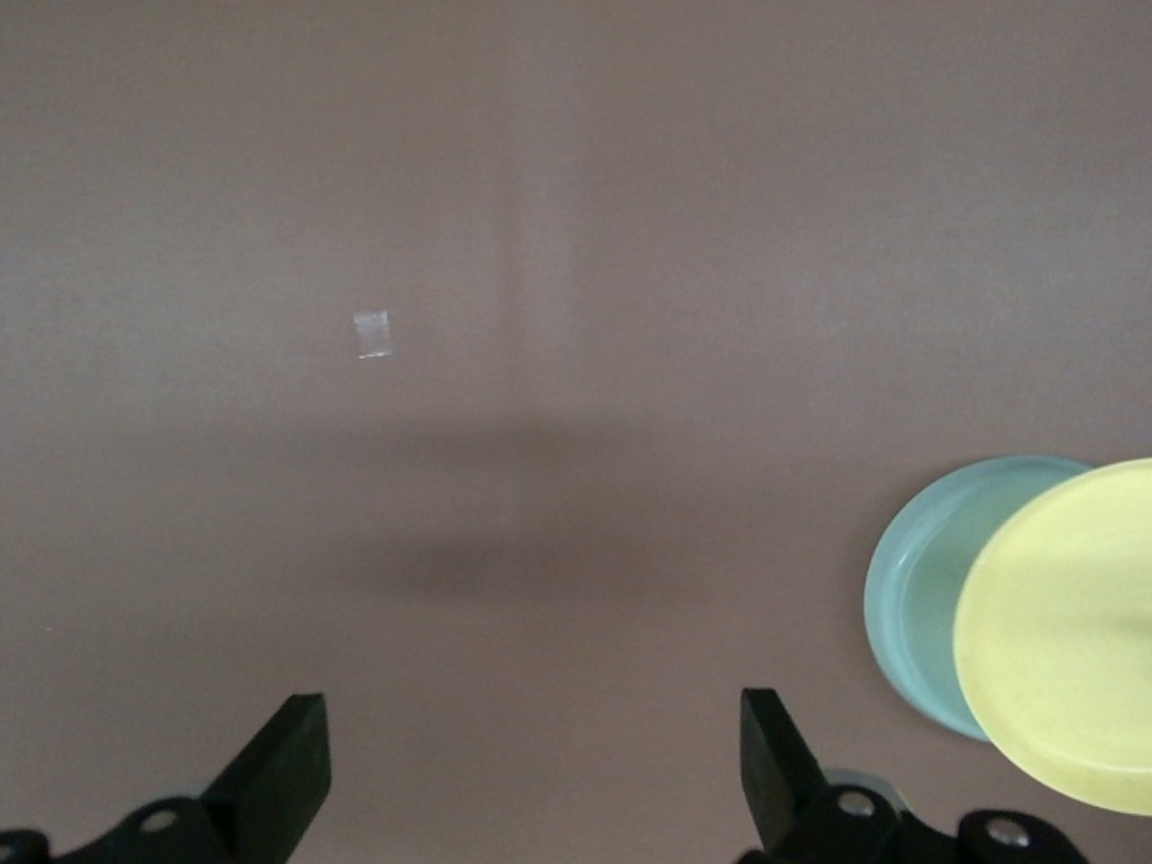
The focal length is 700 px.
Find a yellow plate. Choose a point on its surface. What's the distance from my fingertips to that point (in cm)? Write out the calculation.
Where the fingertips would meet: at (537, 703), depth ≈ 16.4 cm
Yellow plate: at (1053, 612), depth ≈ 32.9 cm
Ahead = object depth - fingertip depth = 32.9 - 16.4 = 16.5 cm
Right of the fingertips ≈ 23.5 cm
Down from the fingertips ≈ 2.0 cm
Distance = √(ahead² + right² + down²) = √(16.5² + 23.5² + 2.0²) = 28.8 cm
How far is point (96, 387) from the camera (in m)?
0.493
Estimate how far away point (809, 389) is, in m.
0.426
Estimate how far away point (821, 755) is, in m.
0.454
